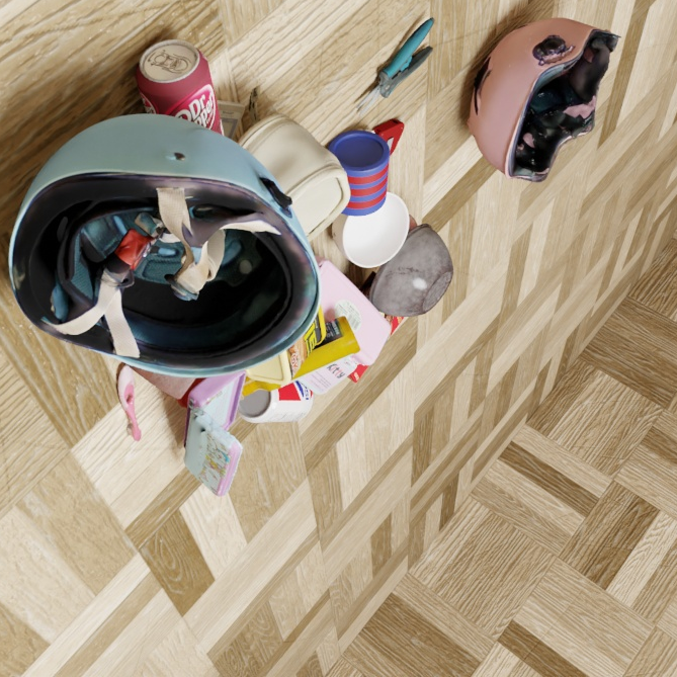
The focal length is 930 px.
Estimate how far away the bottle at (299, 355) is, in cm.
121.7
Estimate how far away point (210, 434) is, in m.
1.095
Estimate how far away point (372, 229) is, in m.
1.215
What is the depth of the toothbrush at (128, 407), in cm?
107.0
